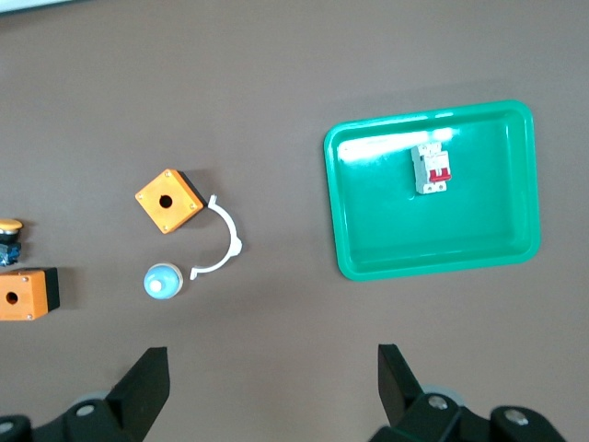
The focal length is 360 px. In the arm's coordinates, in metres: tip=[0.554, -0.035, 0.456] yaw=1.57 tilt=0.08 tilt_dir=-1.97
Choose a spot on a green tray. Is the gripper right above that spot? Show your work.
Green tray: at (345, 248)
Spot straight below the gripper: (306, 233)
Offset right in the picture: about 0.066 m
Offset up in the picture: about -0.022 m
Picture right, in the arm's axes = (cos(yaw), sin(yaw)) = (cos(1.57), sin(1.57)) = (0.001, 1.000)
Picture up, in the arm's axes = (-sin(yaw), cos(yaw)) = (-1.000, 0.001)
Move = offset right * picture right + offset up * picture up = 0.066 * (0.001, 1.000) + (-0.022) * (-1.000, 0.001) = (0.022, 0.066) m
New position = tip + move = (0.554, -0.035) + (0.022, 0.066) = (0.576, 0.031) m
Distance to move = sqrt(0.022^2 + 0.066^2) = 0.070 m
Lined up (within 0.02 m)? 0.070 >= 0.02, so no
